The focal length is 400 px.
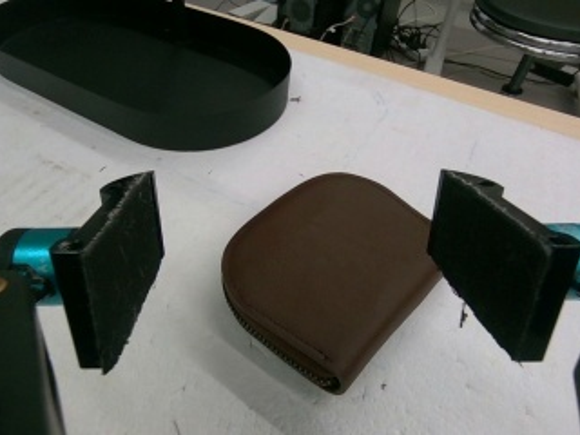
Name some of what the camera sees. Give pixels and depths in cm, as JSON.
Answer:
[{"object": "pouch", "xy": [334, 263], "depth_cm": 18.3}]

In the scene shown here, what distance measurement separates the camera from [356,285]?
17.6cm

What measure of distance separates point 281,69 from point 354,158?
0.359 ft

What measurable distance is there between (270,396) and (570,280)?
0.126 m

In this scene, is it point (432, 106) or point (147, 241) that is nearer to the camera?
point (147, 241)

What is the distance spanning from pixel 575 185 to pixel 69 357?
0.320 meters

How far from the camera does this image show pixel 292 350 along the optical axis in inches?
6.24

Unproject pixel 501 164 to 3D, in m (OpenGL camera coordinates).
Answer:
(0.148, 0.038, -0.287)

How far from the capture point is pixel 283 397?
0.548 feet

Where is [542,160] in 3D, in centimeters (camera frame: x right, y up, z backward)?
(18.1, 4.1, -29.3)

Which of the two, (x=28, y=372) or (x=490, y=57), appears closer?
(x=28, y=372)

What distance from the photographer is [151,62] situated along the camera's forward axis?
1.160 feet

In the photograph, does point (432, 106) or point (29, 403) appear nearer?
point (29, 403)

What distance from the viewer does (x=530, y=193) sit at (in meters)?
0.268

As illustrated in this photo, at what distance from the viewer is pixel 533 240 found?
0.078 m

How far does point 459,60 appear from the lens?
1769 mm

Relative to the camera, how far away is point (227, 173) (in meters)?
0.260

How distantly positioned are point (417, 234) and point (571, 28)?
0.826 metres
